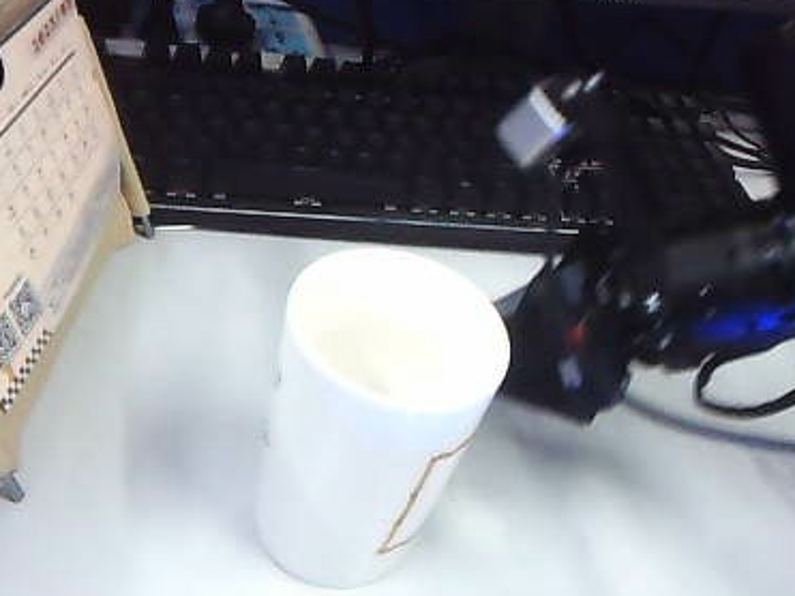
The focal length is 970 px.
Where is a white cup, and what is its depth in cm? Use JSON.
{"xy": [395, 352], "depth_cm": 36.4}
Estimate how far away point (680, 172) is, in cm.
64.4
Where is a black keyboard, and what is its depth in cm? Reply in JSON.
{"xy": [298, 146], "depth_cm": 57.1}
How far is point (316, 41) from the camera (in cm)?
67.7
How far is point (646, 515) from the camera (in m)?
0.479
